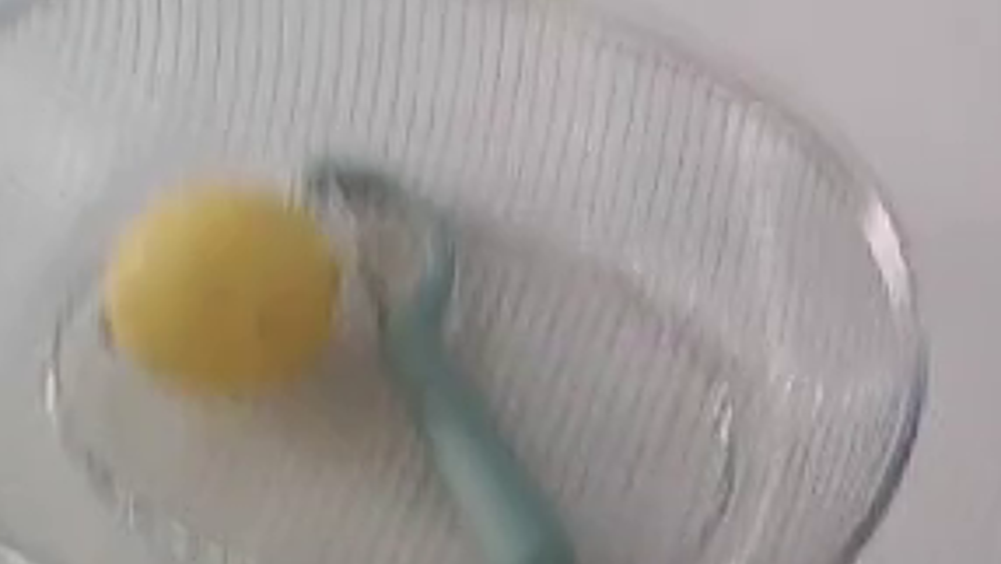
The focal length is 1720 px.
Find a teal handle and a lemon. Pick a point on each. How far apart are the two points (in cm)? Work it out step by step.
Teal handle: at (505, 509), depth ~ 48.2 cm
Lemon: at (225, 271), depth ~ 47.5 cm
Offset across the image ~ 10.1 cm
Depth offset = 48.2 - 47.5 = 0.7 cm
Straight-line distance = sqrt(offset across the image**2 + depth offset**2) = sqrt(10.1**2 + 0.7**2) = 10.1 cm
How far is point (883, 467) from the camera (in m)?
0.435
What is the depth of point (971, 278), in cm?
53.8
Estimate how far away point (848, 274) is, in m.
0.478
